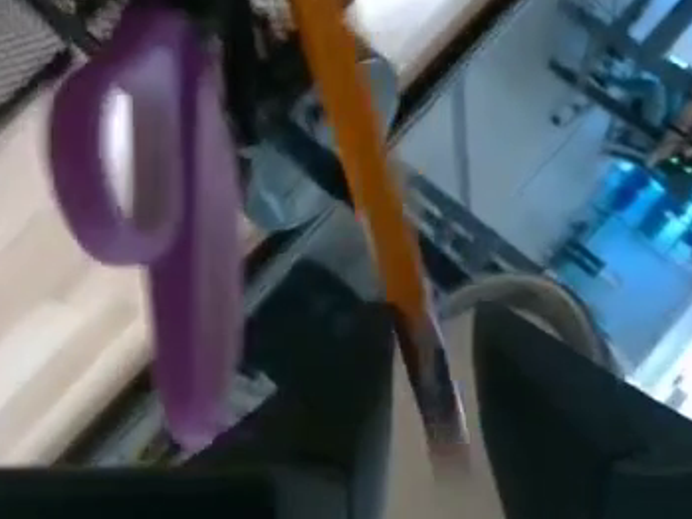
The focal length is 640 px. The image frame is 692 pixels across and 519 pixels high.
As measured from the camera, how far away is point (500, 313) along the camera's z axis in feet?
0.33

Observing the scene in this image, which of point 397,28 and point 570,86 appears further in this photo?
point 570,86

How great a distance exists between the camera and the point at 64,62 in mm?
244

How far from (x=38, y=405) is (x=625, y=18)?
333.6cm

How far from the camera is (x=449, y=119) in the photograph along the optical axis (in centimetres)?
303.3

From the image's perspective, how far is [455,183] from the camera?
11.941 feet

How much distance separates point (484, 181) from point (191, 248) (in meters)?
3.72

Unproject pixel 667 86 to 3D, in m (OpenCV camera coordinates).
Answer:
(1.611, -0.869, 3.105)

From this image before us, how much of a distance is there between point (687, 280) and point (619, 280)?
36.4cm

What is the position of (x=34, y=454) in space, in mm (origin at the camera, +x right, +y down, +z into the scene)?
(-196, 123, 423)

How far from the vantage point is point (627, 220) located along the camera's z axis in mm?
3647

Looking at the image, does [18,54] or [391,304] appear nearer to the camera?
[391,304]

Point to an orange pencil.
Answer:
(346,131)

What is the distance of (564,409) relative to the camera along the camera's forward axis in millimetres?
71

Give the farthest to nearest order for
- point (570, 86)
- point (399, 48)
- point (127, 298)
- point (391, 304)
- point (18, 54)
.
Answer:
1. point (570, 86)
2. point (399, 48)
3. point (127, 298)
4. point (18, 54)
5. point (391, 304)

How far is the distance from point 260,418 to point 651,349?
4.03 m

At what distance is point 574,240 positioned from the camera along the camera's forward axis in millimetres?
3855

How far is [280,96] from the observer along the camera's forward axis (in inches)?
12.70
